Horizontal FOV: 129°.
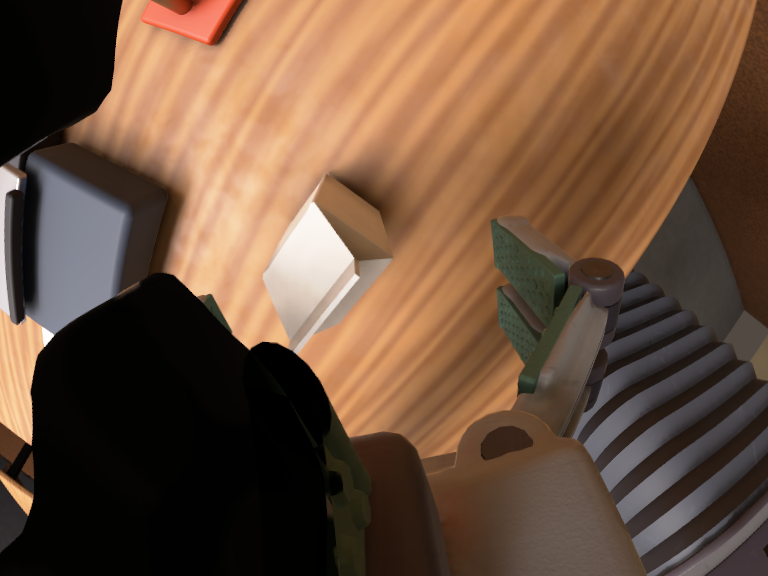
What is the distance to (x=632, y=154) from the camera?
0.237 meters

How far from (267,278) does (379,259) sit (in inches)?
2.28

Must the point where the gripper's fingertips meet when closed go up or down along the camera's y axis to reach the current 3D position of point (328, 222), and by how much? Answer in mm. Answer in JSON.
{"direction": "up", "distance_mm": 37}

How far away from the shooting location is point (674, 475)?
0.210 m

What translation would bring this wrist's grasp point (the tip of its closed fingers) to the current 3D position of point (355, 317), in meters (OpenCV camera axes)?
(-0.015, 0.016, 0.153)

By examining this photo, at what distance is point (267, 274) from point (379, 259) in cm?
5.8

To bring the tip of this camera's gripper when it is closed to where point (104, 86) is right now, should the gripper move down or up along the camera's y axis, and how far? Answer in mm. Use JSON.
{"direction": "up", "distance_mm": 19}

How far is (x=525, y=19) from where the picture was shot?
0.183m

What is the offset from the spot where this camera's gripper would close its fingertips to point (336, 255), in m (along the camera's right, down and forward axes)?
(-0.010, -0.022, -0.002)

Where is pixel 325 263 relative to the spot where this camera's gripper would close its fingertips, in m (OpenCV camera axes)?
(-0.014, -0.019, 0.001)

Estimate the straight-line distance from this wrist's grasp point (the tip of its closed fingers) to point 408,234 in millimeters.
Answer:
135

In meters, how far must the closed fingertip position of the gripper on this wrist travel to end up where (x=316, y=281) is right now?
0.022

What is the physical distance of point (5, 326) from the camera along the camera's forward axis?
9.90 inches

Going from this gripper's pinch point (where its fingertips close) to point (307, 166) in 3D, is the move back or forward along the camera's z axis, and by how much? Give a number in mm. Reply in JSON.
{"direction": "forward", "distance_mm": 91}

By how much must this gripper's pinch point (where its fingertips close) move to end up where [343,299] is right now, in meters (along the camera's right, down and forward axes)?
(-0.009, -0.004, 0.017)

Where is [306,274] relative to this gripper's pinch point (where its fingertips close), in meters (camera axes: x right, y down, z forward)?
(-0.024, -0.015, 0.008)

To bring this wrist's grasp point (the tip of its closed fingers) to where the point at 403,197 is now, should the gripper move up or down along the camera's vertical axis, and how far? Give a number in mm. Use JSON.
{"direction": "up", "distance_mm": 76}

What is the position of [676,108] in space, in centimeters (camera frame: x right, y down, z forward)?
(29.0, -17.8, 21.4)

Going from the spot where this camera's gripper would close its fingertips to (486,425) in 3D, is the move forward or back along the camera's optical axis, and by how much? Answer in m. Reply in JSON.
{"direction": "back", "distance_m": 0.085}

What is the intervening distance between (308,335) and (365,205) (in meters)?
0.124
